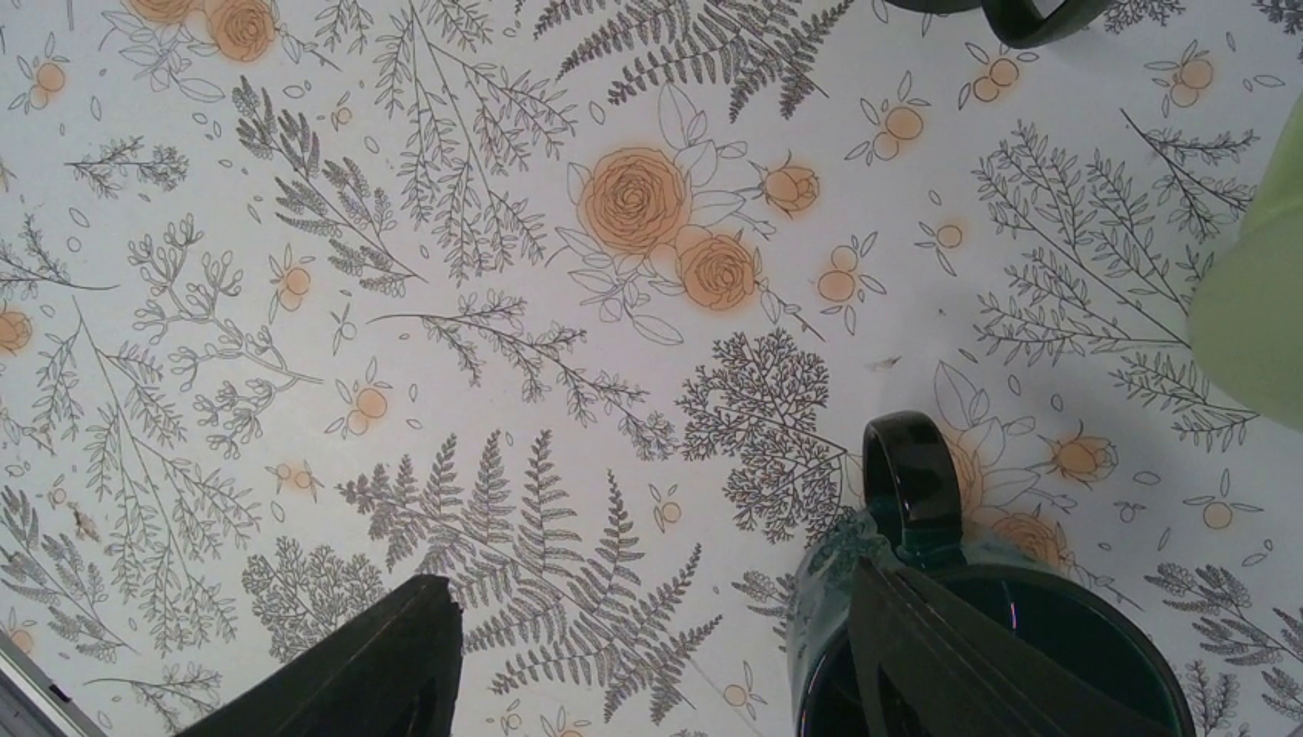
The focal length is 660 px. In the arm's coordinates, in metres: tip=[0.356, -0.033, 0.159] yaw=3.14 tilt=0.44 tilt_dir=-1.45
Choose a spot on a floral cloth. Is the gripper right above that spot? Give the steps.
Floral cloth: at (486, 277)
Where the gripper would land: (698, 464)
Error right in the picture ≈ -0.079 m
Error up in the picture ≈ 0.072 m
Picture right, in the arm's axes = (cos(yaw), sin(yaw)) = (cos(3.14), sin(3.14)) = (-1.000, 0.002)
Picture up, in the arm's axes = (-sin(yaw), cos(yaw)) = (-0.002, -1.000)
Move = error right × picture right + error up × picture up = -0.079 × (-1.000, 0.002) + 0.072 × (-0.002, -1.000) = (0.079, -0.072) m
Goal = tip + move = (0.356, -0.033) + (0.079, -0.072) = (0.435, -0.105) m
Distance to move = √(0.079² + (-0.072)²) = 0.107 m
Lined up (within 0.02 m)? 0.107 ≥ 0.02, so no
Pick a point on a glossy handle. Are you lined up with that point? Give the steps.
Glossy handle: at (911, 482)
Where the gripper would land: (698, 464)
Error right in the picture ≈ 0.057 m
Error up in the picture ≈ 0.005 m (measured in the arm's xy plane; from this camera angle, the point appears below the landing spot)
Picture right, in the arm's axes = (cos(yaw), sin(yaw)) = (cos(3.14), sin(3.14)) = (-1.000, 0.002)
Picture up, in the arm's axes = (-sin(yaw), cos(yaw)) = (-0.002, -1.000)
Move = error right × picture right + error up × picture up = 0.057 × (-1.000, 0.002) + 0.005 × (-0.002, -1.000) = (-0.057, -0.005) m
Goal = tip + move = (0.356, -0.033) + (-0.057, -0.005) = (0.299, -0.038) m
Distance to move = √((-0.057)² + (-0.005)²) = 0.057 m
Lined up (within 0.02 m)? 0.057 ≥ 0.02, so no
